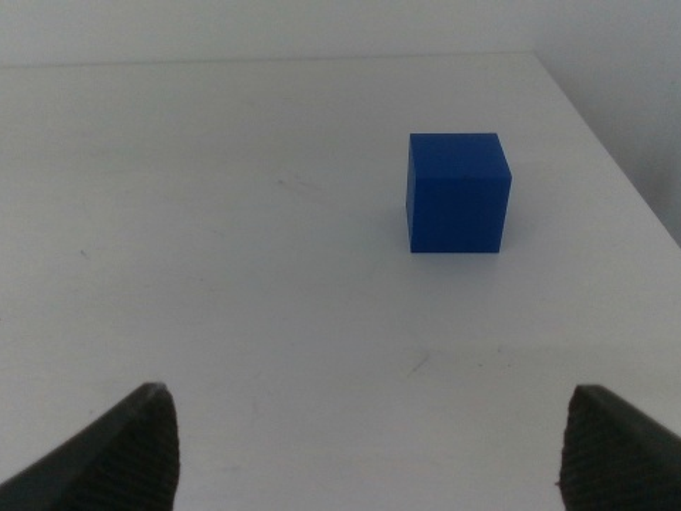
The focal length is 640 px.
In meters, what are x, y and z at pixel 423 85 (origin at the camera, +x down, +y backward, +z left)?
(-0.147, -0.556, -0.072)

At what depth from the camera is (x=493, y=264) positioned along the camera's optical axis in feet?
1.188

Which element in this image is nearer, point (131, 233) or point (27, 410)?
point (27, 410)

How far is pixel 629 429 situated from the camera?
97 millimetres

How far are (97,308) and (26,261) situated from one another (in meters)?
0.066

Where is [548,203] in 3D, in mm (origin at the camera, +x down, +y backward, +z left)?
(-33, -410, -132)

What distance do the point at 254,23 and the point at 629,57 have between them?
354 millimetres

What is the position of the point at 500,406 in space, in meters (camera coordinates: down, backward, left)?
(0.066, -0.283, -0.070)

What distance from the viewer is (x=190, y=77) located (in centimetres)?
57.2

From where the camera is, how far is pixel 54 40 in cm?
58.9

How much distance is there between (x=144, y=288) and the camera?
35.0 centimetres

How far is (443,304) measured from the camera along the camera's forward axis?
0.336m

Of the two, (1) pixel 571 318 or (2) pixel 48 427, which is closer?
(2) pixel 48 427

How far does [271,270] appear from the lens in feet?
1.183

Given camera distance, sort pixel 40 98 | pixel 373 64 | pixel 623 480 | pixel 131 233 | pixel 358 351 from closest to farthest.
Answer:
pixel 623 480 → pixel 358 351 → pixel 131 233 → pixel 40 98 → pixel 373 64

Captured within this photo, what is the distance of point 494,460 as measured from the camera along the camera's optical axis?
0.859 ft

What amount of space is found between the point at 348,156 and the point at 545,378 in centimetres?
22.6

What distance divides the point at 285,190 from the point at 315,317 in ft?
0.407

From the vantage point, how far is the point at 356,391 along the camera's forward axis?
29.2 centimetres

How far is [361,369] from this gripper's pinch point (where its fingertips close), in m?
0.185

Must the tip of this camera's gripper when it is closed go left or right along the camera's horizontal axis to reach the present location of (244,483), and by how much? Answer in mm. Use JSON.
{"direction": "left", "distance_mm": 44}

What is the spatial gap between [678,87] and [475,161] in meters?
0.355

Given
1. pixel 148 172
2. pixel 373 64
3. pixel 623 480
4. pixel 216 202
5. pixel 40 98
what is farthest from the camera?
pixel 373 64

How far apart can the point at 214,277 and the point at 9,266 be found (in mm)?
119

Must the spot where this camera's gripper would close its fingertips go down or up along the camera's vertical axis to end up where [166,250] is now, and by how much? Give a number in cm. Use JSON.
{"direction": "up", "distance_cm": 3.4}

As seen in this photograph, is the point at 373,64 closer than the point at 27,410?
No

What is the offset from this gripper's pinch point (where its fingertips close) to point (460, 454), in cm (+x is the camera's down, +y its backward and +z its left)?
(5.1, -14.6, -4.3)
